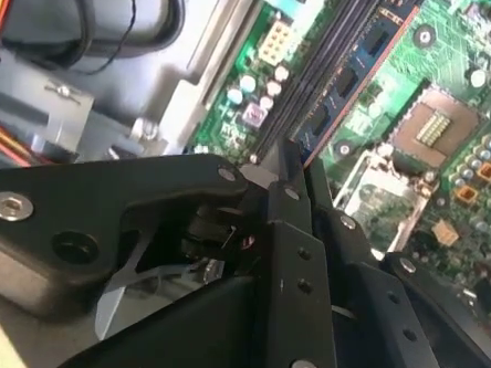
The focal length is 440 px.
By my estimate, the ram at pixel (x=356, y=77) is 14.3 cm from the camera.
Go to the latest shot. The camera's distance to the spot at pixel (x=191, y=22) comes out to 24.0 cm.
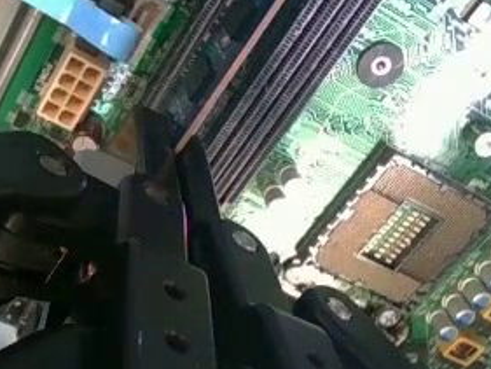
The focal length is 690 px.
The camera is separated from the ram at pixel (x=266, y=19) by 16.5 cm.
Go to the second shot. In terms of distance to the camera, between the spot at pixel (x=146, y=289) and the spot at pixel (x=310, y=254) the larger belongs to the spot at pixel (x=310, y=254).
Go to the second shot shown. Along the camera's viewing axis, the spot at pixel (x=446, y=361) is 24.3 cm out.
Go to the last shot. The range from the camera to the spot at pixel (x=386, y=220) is 20.8 cm.
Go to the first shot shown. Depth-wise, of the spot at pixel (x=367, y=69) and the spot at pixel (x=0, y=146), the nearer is the spot at pixel (x=367, y=69).
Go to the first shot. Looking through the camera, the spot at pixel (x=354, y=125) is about 24.9 cm away.
